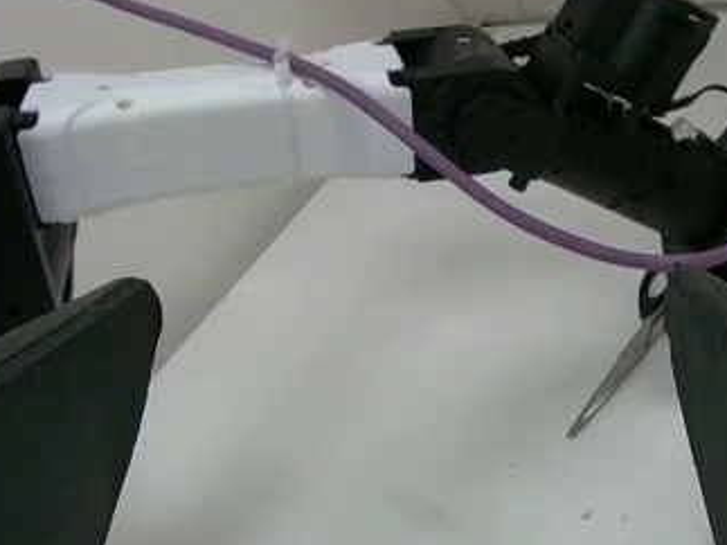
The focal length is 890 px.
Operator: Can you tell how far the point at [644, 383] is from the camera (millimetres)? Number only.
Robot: 572
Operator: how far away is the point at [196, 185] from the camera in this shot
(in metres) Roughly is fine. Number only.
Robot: 0.41
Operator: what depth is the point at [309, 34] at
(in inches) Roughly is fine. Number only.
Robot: 40
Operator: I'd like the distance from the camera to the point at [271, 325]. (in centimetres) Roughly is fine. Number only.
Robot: 88
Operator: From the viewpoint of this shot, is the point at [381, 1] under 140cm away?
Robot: yes
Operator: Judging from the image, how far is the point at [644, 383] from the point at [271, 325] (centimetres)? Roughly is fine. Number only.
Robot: 41
